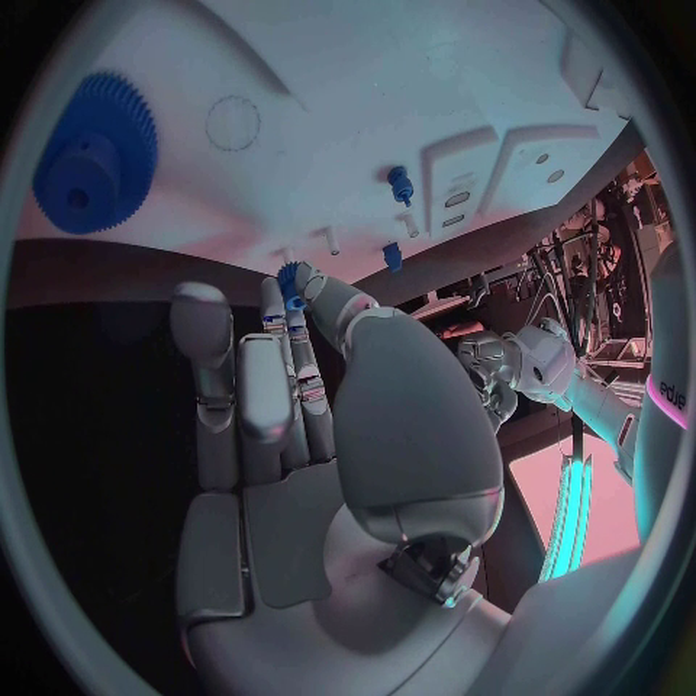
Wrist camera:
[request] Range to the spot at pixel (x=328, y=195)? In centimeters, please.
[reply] 11.4
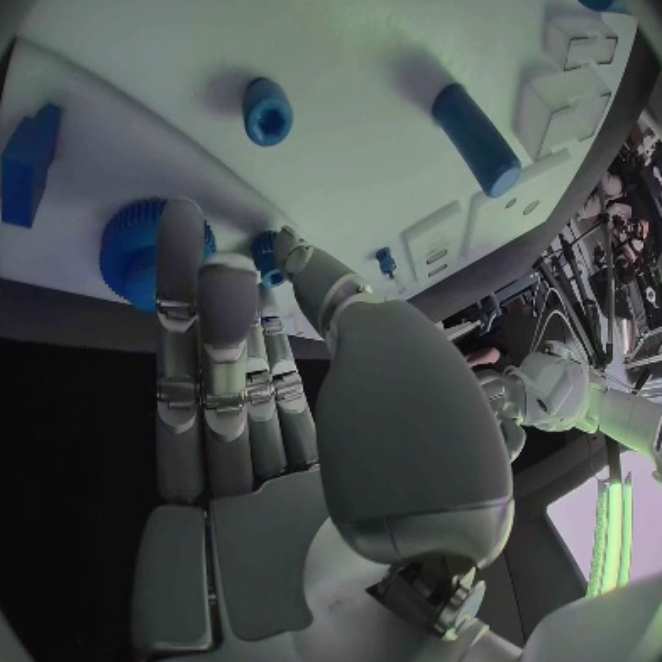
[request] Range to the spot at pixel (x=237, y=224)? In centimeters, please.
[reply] 10.6
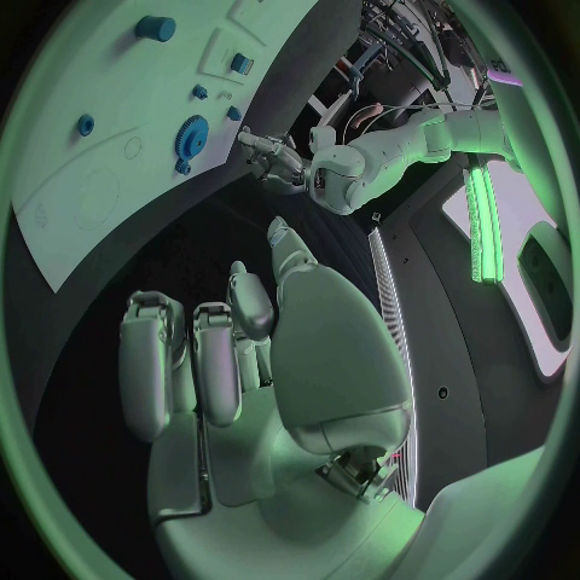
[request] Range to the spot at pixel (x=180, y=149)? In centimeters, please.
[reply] 17.1
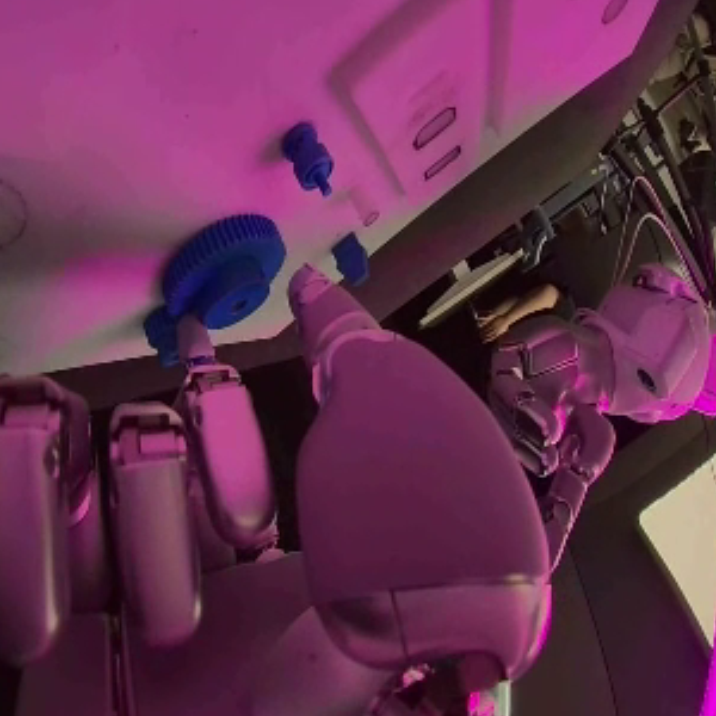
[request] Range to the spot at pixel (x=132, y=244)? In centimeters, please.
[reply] 9.1
